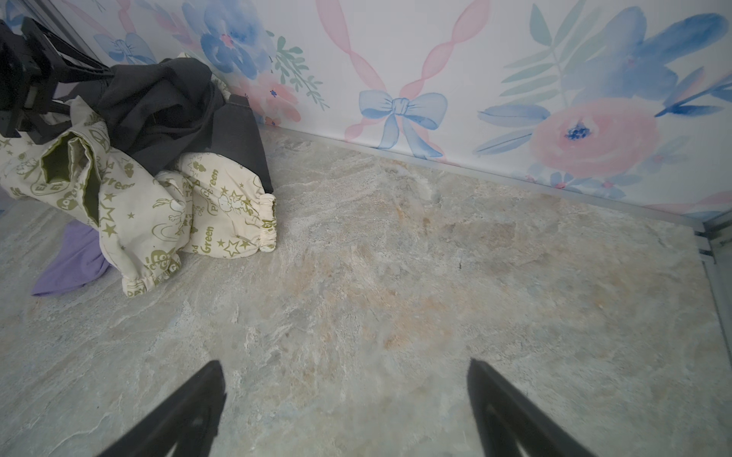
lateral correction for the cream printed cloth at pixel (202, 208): 21 centimeters to the left
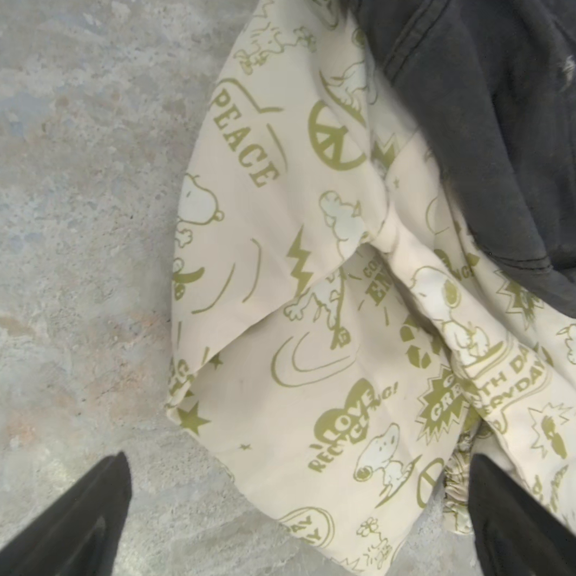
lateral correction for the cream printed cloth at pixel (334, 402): 2 centimeters to the right
